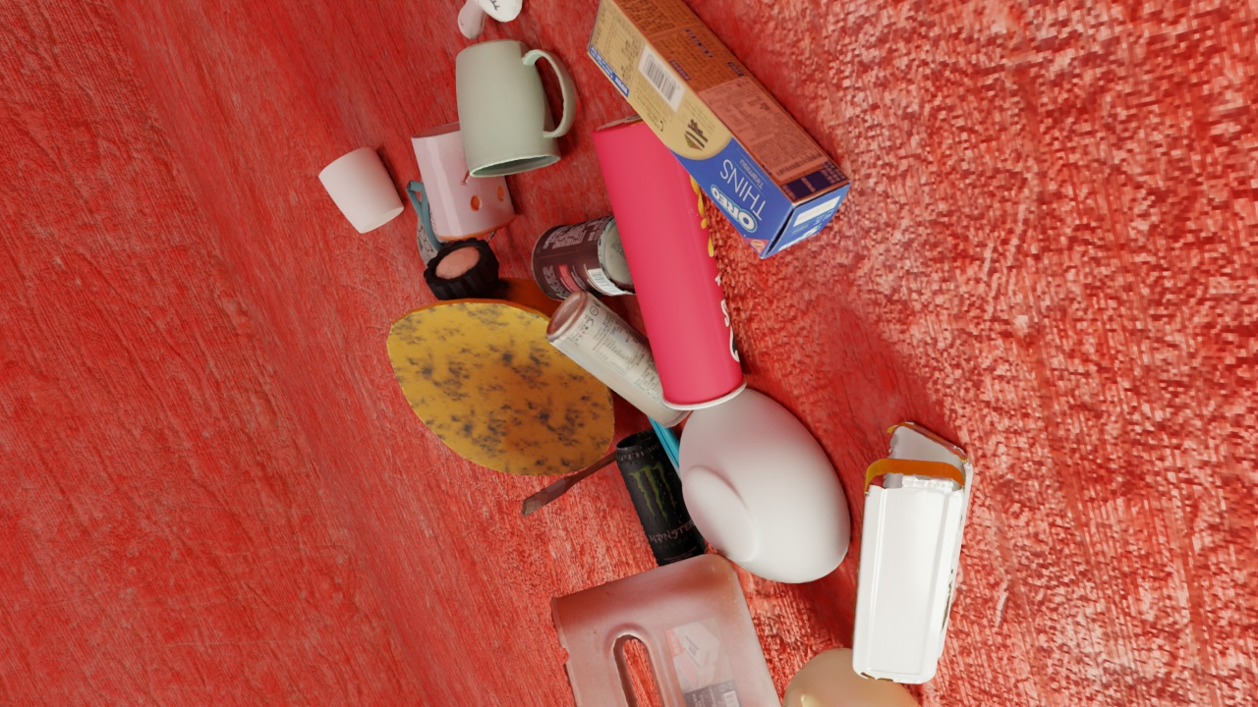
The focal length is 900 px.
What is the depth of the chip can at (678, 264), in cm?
68.9
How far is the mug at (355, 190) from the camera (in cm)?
120.6
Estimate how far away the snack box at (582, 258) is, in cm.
77.5
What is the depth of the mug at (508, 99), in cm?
78.2
